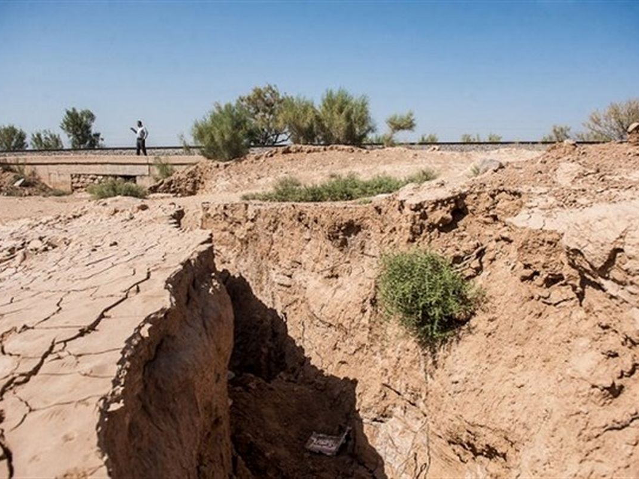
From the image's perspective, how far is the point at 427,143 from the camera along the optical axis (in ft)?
48.2

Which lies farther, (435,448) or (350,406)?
(350,406)

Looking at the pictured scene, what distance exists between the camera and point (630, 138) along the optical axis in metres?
5.46

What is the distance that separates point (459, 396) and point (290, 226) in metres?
3.01

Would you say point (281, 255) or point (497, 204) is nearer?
point (497, 204)

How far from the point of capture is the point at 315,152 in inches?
505

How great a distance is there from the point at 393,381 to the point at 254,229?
2786 mm

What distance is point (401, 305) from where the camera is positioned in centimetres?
482

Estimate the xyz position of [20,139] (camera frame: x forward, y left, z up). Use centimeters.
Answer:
(2532, 1534, 514)

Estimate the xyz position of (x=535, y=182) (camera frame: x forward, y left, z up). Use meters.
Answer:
(4.93, -2.18, 0.58)

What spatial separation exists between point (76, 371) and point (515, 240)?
3.60m

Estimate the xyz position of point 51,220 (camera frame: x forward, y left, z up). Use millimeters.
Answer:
(6895, 3746, 272)

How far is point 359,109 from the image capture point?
50.5ft

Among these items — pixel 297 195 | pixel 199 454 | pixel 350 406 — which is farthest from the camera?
pixel 297 195

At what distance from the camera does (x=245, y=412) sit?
17.3ft

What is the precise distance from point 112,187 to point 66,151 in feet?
22.0

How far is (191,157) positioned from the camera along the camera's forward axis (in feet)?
47.1

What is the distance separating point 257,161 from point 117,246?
8467 millimetres

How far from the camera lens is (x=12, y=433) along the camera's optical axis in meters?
1.93

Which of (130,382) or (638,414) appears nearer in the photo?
(130,382)

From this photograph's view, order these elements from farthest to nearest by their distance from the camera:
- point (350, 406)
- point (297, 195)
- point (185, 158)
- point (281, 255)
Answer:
1. point (185, 158)
2. point (297, 195)
3. point (281, 255)
4. point (350, 406)

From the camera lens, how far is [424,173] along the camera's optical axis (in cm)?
985

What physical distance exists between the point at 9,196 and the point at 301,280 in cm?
1030
